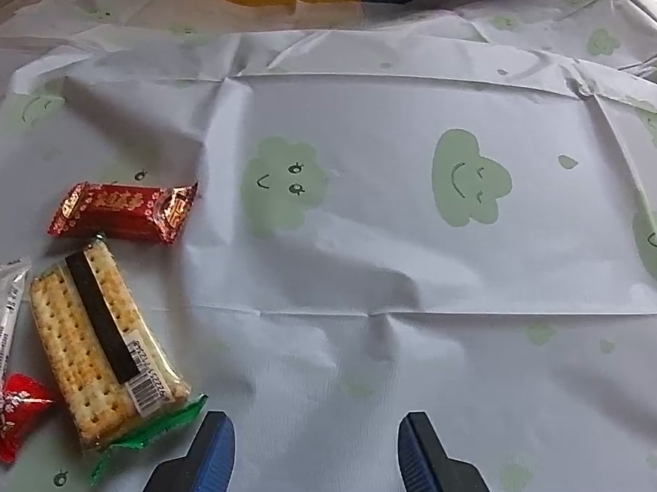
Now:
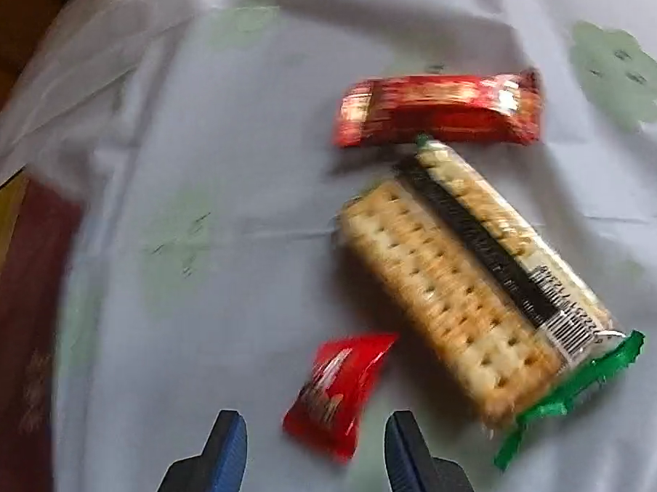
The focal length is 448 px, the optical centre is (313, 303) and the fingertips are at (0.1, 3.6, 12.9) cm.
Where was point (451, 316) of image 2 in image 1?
[72, 369]
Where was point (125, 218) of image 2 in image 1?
out of view
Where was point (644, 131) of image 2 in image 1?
[278, 237]
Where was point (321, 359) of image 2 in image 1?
[1, 389]
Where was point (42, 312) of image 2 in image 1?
out of view
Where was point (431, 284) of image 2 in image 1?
[66, 345]
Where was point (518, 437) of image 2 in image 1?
[108, 462]
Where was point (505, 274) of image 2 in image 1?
[109, 344]
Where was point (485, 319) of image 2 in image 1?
[91, 374]
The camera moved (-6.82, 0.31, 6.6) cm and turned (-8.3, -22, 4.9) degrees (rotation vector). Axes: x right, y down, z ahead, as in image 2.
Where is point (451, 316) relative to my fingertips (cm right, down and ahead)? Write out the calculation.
In image 1: (72, 369)
Lens distortion: too large to triangulate
Depth by eye: about 12.4 cm
Right of the camera: about 4.0 cm
Down from the camera: about 0.4 cm
Offset = (right, down, depth) - fingertips = (4.0, 0.4, 12.4) - (0.1, 3.6, 12.9) = (3.9, -3.2, -0.5) cm
Between the fingers? no
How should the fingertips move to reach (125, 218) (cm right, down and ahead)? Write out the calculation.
In image 1: out of view, so can't triangulate
Depth by eye: about 21.6 cm
Right of the camera: about -9.8 cm
Down from the camera: about -4.4 cm
Offset = (right, down, depth) - fingertips = (-9.8, -4.4, 21.6) - (0.1, 3.6, 12.9) = (-9.9, -8.0, 8.7) cm
Between the fingers? no
